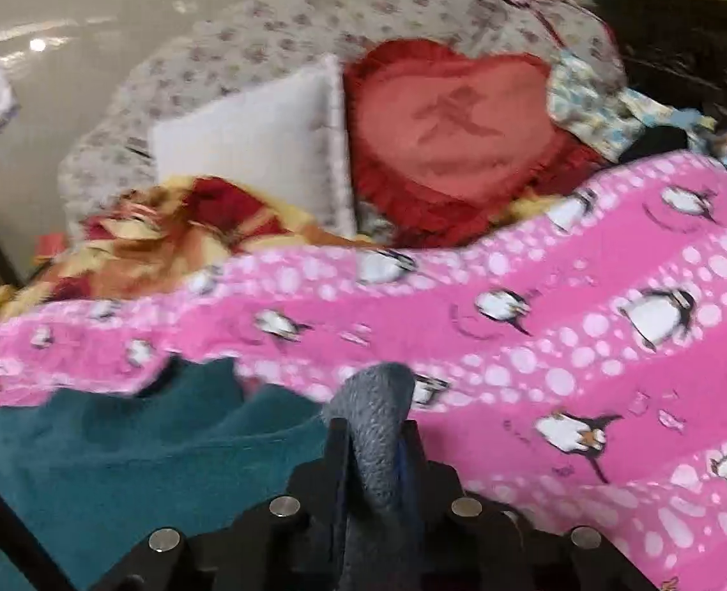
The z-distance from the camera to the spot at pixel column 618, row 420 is 0.18m.
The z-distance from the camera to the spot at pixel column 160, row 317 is 0.40m.
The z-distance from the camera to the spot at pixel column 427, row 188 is 0.57m.
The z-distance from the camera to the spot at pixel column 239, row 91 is 0.66m.
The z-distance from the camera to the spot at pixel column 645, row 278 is 0.23m.
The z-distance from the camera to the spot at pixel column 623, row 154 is 0.42m.
